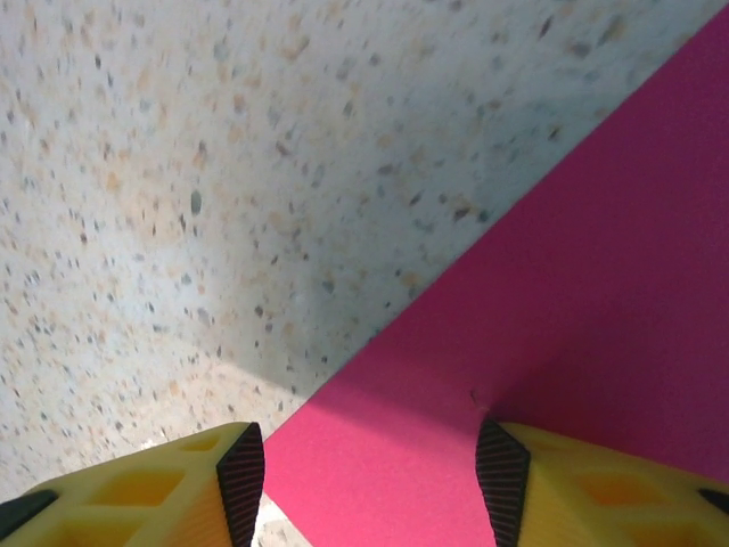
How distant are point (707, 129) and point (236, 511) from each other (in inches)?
3.95

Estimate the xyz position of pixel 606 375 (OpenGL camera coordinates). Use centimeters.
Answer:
(4.4, -1.8, -8.1)

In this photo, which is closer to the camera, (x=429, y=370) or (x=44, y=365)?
(x=429, y=370)

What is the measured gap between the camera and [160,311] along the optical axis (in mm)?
117

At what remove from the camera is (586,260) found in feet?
0.25

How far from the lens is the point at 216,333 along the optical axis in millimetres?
112

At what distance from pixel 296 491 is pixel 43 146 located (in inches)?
4.48

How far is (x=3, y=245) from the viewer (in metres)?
0.13

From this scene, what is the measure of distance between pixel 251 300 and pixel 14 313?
9.2cm

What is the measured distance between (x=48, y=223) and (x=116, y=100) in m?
0.04

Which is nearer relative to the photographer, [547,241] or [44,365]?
[547,241]

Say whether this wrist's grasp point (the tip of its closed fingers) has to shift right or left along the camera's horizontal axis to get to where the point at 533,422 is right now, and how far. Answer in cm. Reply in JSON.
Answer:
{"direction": "right", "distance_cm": 3.2}

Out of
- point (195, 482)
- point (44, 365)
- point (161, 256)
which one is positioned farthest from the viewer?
point (44, 365)

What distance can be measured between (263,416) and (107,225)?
0.07 metres

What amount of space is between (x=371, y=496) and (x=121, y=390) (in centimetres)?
8.0

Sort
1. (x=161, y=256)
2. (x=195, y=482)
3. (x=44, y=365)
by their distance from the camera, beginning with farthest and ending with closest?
(x=44, y=365) → (x=161, y=256) → (x=195, y=482)

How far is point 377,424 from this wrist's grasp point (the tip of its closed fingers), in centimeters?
0.8

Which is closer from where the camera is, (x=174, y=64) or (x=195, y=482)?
(x=195, y=482)

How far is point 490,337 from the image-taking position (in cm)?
8.7

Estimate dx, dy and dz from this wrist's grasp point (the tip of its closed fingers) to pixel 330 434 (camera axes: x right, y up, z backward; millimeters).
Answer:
(-10, -3, -13)

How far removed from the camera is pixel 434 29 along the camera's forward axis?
0.255 ft

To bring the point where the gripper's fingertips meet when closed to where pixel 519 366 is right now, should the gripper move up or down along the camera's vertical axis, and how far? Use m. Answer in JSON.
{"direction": "up", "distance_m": 0.018}

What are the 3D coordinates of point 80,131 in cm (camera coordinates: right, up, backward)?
(-7.3, 3.7, -11.3)

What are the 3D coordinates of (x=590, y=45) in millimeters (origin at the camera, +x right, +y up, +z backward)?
(36, 37, -70)

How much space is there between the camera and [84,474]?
68mm

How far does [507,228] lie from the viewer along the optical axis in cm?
8.1

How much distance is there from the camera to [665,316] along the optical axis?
7.5 centimetres
